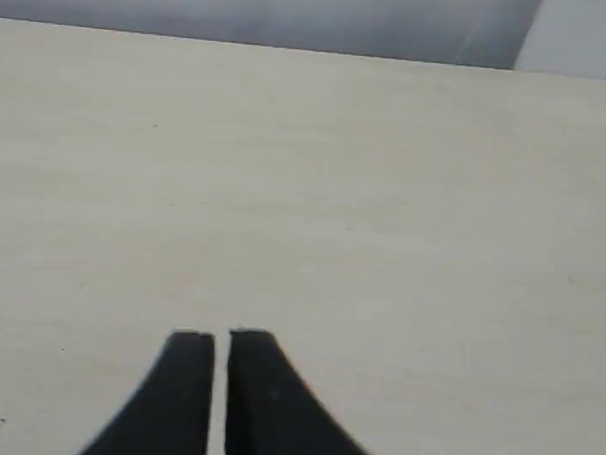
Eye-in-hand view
Prompt: Does the surface at (99, 342) appear deeper in the image than the surface at (310, 300)?
Response: nope

Prompt: Quick one: the surface at (380, 384) or the surface at (149, 197), which is farther out from the camera?
Response: the surface at (149, 197)

Prompt: What's the camera depth reading for the surface at (527, 299)?
Response: 44.0 cm

Prompt: Determine whether the surface at (1, 273) is located at a distance greater than 60 cm from the camera.
Response: nope

Prompt: Give me the depth of the surface at (365, 423).
Response: 34.3 cm

Prompt: I'm wondering how far the surface at (527, 299) is from the surface at (365, 423).
Response: 14.4 cm

